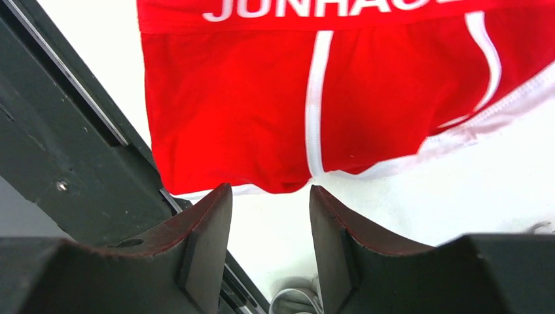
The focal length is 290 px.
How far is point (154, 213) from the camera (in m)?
0.29
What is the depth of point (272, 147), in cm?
20.8
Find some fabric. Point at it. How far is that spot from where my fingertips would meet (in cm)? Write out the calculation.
Where the fingertips would meet: pixel (269, 191), depth ≈ 14.9 cm
Fabric: pixel (303, 88), depth ≈ 19.6 cm
Forward = object depth − fingertip depth = 19.6 − 14.9 = 4.7 cm
Right of the fingertips ≈ 2.2 cm
Down from the fingertips ≈ -6.5 cm
Total distance = √(forward² + right² + down²) = √(4.7² + 2.2² + (-6.5)²) = 8.3 cm
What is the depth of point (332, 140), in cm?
19.3
